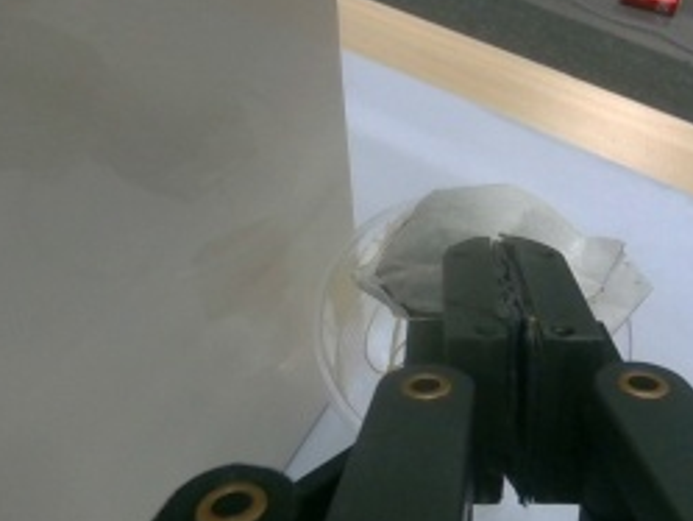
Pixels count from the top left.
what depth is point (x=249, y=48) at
3.9 inches.

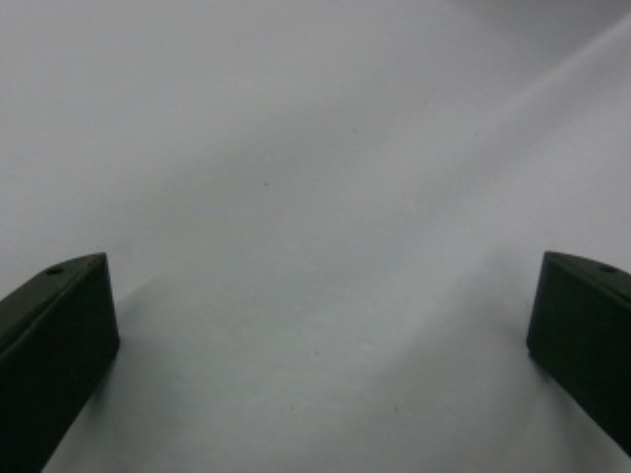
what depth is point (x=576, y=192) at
5.1 inches.

